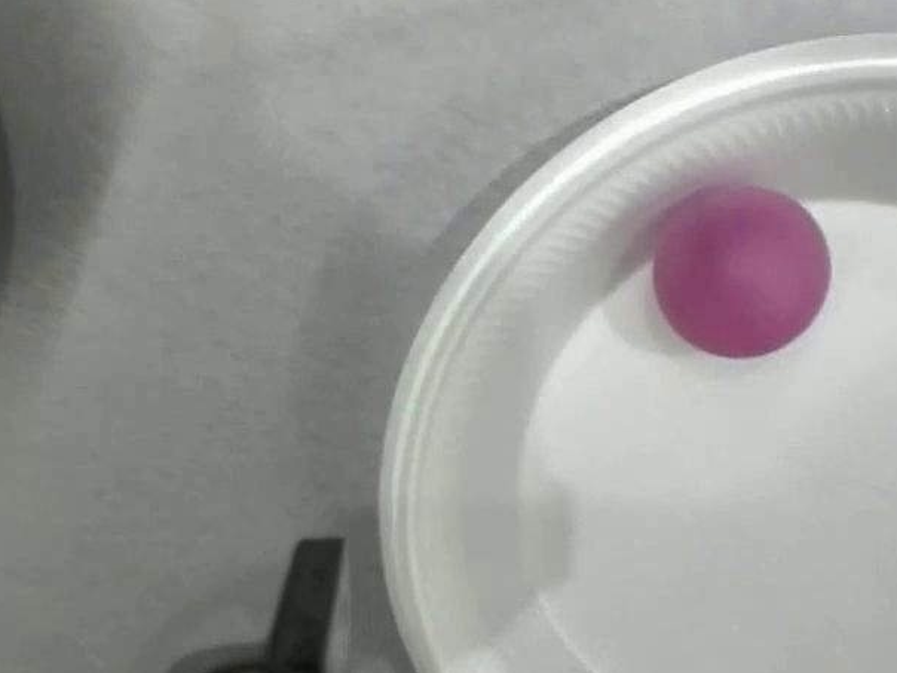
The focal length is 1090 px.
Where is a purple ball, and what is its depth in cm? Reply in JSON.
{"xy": [740, 263], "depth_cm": 24.8}
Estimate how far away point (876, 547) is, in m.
0.300
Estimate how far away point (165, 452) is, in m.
0.301
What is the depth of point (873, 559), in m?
0.302
